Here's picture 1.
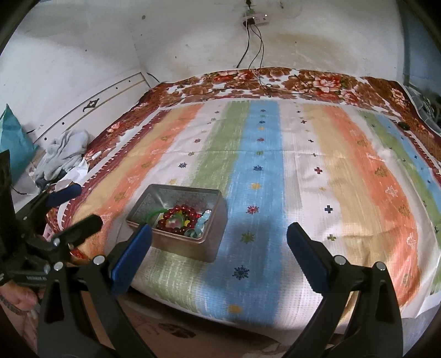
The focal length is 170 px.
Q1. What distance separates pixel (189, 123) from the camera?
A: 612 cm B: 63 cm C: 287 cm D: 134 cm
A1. B

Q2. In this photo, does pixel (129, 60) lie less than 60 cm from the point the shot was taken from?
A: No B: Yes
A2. A

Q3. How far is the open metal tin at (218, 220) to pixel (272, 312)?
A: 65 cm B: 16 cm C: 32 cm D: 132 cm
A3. B

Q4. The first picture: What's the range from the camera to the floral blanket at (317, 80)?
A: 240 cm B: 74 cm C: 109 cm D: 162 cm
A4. B

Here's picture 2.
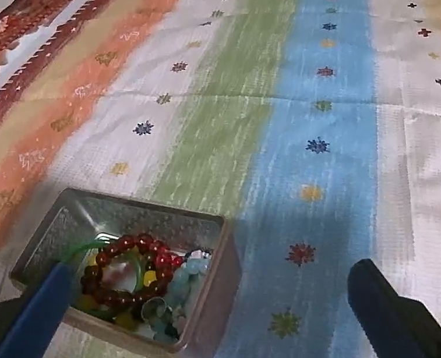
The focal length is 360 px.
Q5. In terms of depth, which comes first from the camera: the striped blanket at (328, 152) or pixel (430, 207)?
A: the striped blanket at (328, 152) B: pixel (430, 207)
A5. B

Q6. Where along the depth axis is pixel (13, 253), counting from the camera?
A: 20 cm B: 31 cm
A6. B

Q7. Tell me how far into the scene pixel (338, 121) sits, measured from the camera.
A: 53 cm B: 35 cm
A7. B

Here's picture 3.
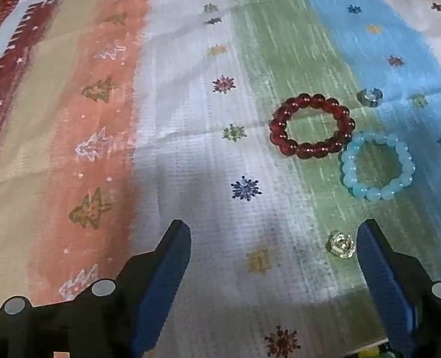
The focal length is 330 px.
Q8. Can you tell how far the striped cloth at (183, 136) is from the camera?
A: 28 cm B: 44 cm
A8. A

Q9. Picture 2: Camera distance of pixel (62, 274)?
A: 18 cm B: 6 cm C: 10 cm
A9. C

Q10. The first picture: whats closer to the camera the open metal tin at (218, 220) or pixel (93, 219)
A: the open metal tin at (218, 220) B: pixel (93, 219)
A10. B

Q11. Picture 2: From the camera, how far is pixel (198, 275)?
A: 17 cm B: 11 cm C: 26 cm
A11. C

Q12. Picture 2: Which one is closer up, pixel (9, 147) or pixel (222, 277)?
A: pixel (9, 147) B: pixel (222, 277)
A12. B

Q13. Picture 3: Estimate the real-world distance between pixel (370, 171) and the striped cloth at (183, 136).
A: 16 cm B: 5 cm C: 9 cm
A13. A

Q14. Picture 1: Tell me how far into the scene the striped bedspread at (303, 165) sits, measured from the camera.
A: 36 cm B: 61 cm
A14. A

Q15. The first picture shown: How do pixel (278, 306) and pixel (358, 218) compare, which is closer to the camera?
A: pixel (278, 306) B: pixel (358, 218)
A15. A

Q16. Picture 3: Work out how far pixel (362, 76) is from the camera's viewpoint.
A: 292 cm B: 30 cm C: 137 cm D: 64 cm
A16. B

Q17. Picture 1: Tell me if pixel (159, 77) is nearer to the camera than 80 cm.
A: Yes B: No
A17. B

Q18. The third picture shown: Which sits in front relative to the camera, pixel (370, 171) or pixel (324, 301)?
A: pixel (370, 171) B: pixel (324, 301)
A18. B

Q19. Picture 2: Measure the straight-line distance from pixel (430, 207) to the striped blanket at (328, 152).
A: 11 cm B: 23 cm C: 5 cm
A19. A

